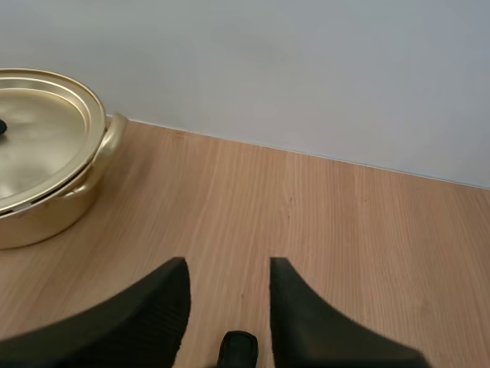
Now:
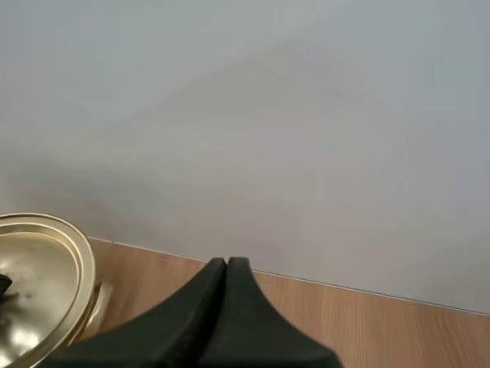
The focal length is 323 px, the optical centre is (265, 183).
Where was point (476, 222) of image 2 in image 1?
out of view
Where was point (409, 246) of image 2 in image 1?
[459, 92]
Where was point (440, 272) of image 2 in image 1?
[489, 133]
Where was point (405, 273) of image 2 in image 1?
[448, 139]
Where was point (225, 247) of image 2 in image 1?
[248, 113]
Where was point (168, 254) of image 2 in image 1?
[184, 131]
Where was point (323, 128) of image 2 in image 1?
out of view
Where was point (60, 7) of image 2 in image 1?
out of view
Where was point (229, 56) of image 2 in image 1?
out of view
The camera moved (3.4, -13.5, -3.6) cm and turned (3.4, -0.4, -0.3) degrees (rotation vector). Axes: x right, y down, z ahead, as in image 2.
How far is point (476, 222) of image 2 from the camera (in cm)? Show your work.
Same point in image 1: out of view, so can't triangulate
Depth by eye ≈ 30.2 cm
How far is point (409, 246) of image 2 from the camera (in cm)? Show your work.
Same point in image 1: (459, 92)
Lens distortion: small
Without the rotation = (459, 92) rotated by (-3.4, 0.4, 0.3) degrees = (460, 113)
Shift in y = 113 - 246 = -133 px
Pixels from centre = 113 - 183 = -70 px
Depth = (focal length × move down - pixels from centre × move ahead) / shift = (323 × (-13.5) - (-70) × (-3.6)) / (-133) = (-4360.5 - 252) / (-133) = -4612.5 / (-133) = 34.7 cm
